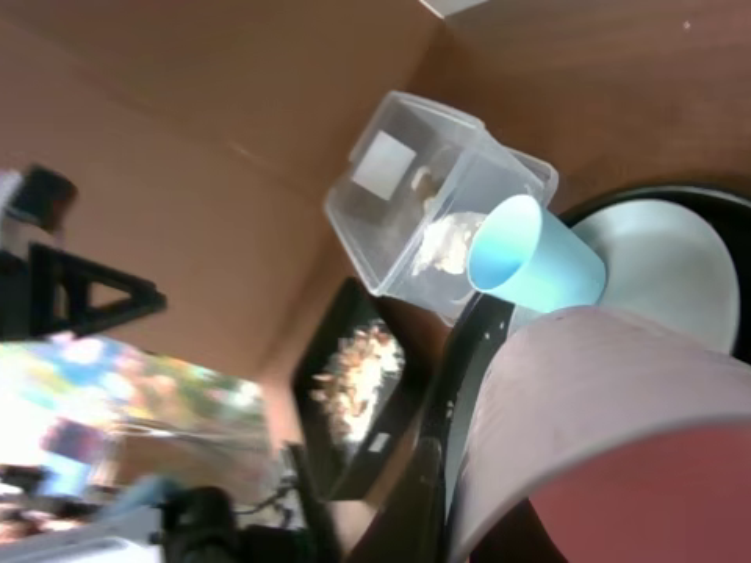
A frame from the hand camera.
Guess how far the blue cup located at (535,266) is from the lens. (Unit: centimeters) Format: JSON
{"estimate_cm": 33.7}

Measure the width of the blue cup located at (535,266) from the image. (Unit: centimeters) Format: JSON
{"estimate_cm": 6.5}

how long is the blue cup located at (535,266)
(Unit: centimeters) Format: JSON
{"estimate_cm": 10.3}

